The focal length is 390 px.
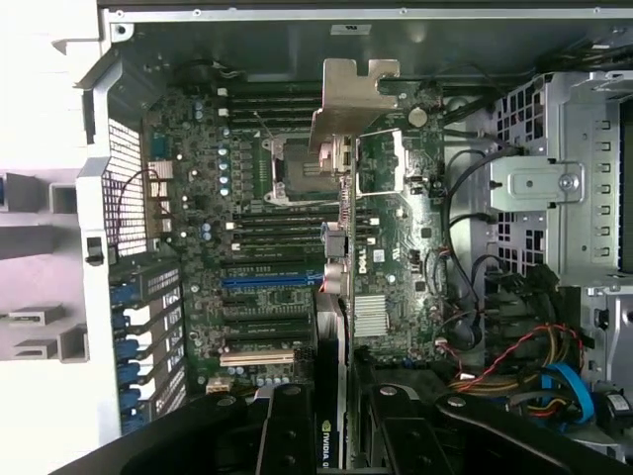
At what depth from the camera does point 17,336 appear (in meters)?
0.415

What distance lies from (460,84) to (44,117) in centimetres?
45.0

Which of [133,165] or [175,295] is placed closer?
[133,165]

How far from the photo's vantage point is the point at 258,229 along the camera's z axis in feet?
1.343

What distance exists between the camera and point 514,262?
0.404m

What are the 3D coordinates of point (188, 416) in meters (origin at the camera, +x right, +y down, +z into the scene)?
(-0.030, 0.042, 0.092)

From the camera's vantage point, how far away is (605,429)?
1.071ft

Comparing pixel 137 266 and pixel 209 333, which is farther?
pixel 209 333

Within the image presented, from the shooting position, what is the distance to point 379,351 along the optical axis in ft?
1.398

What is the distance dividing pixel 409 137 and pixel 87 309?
0.335 meters

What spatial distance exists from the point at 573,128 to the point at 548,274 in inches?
5.19

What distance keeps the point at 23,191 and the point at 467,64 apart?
1.520 ft

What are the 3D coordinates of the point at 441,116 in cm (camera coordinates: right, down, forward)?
(13.5, -13.5, 41.6)

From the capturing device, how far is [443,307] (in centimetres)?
42.7

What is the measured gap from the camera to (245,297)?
1.362 ft

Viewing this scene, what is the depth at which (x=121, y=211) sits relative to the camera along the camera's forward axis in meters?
0.308

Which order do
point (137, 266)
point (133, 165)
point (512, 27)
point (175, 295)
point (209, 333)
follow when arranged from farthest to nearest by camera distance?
1. point (209, 333)
2. point (175, 295)
3. point (133, 165)
4. point (137, 266)
5. point (512, 27)

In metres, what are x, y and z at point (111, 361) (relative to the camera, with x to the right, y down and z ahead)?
(-0.139, 0.082, 0.263)

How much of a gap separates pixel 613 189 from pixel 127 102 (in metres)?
0.424

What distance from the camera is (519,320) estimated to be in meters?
0.357

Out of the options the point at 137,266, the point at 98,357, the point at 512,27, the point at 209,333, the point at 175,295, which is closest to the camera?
the point at 98,357

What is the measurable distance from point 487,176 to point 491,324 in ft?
0.465

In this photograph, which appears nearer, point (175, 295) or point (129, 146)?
point (129, 146)
